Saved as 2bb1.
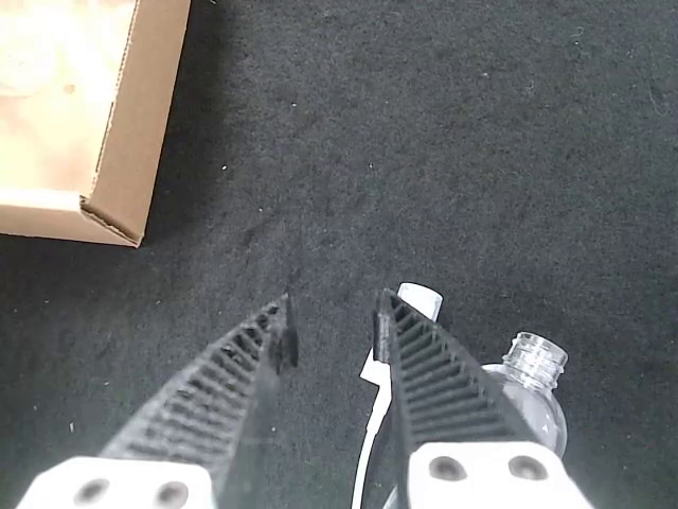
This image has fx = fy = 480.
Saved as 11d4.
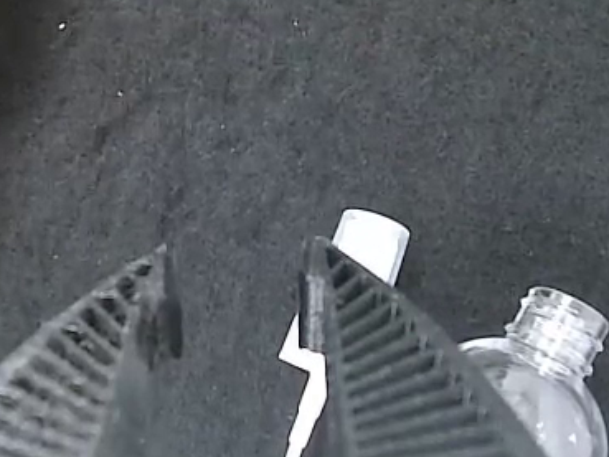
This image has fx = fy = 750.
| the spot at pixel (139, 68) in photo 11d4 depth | 8.4 in. |
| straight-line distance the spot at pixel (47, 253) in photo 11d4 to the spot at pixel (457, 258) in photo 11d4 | 4.4 in. |
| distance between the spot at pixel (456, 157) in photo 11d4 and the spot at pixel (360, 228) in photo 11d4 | 1.6 in. |
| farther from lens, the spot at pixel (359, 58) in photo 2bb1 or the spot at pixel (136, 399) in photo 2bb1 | The spot at pixel (359, 58) in photo 2bb1. |
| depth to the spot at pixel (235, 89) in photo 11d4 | 8.4 in. |
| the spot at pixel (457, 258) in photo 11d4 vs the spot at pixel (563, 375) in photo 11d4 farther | The spot at pixel (457, 258) in photo 11d4. |
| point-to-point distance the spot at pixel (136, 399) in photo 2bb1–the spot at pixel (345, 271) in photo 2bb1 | 4.1 in. |
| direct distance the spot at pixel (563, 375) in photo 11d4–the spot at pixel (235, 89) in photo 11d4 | 4.4 in. |
